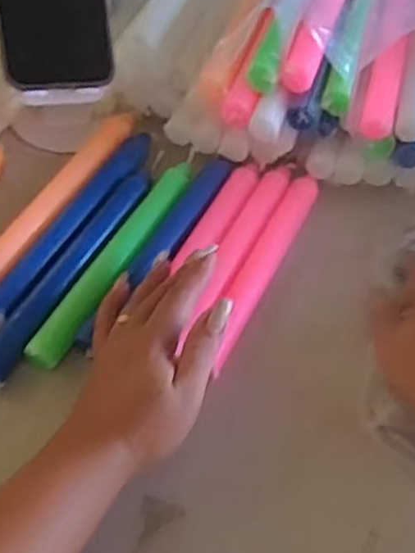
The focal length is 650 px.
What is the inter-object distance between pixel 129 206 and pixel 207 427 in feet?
0.624

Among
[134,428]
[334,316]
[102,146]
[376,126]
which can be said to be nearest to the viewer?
[134,428]

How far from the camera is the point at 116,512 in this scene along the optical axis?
0.376 meters

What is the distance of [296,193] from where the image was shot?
53.2 centimetres

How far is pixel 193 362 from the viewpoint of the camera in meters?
0.368

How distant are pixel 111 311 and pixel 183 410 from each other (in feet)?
0.325

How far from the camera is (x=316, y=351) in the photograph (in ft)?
1.456

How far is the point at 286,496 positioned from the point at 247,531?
0.110ft

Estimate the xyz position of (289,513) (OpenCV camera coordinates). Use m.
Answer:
(0.052, 0.149, 0.386)

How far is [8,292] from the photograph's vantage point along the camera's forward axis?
45.2 centimetres

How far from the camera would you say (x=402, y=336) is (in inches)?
17.19

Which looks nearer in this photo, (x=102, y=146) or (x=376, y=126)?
(x=376, y=126)

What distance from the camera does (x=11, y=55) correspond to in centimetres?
51.2

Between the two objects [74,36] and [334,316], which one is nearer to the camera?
[334,316]

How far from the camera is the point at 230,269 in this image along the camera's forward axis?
1.574 ft

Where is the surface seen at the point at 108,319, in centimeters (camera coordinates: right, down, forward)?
(-6.5, 3.0, 42.6)

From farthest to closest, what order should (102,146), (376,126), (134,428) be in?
(102,146) → (376,126) → (134,428)

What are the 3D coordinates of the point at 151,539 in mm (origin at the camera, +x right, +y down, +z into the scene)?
(-34, 158, 367)

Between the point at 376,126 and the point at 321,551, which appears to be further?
the point at 376,126

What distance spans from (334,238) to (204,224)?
0.098 meters

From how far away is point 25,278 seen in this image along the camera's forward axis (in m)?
0.460

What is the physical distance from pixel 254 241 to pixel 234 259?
0.026 meters

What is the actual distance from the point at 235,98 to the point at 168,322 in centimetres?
19.8
